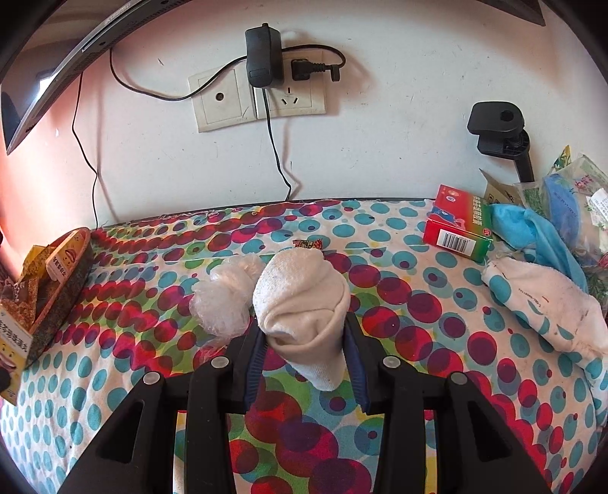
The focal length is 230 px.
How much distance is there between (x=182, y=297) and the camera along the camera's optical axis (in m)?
0.193

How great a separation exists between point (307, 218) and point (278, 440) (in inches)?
8.99

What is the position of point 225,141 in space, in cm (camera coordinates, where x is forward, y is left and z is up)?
(26.9, 10.8, 14.8)

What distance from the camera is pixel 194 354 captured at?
0.484ft

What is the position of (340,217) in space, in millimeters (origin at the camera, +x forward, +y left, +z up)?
(267, -39, 41)

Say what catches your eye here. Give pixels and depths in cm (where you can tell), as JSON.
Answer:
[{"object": "charger", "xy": [262, 57], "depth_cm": 16.1}, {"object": "small candy wrapper", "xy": [308, 243]}, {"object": "blue cloth", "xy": [532, 236]}, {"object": "black clamp", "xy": [498, 125]}, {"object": "crumpled clear plastic ball", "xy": [224, 300]}, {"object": "white dotted cloth", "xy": [547, 304]}]

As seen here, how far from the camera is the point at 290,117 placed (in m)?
0.249

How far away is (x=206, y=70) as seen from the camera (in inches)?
7.91

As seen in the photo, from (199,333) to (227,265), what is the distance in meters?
0.061

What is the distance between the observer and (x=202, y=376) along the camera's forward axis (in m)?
0.064

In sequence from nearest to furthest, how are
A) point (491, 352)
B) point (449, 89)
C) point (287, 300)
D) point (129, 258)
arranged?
point (287, 300), point (491, 352), point (449, 89), point (129, 258)

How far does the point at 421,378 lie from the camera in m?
0.062

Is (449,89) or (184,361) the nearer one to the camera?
(184,361)

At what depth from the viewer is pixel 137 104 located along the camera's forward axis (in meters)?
0.220

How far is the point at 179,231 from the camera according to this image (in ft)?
0.932

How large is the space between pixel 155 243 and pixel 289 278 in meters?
0.268

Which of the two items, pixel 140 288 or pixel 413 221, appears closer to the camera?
pixel 140 288

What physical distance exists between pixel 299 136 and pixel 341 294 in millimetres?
233
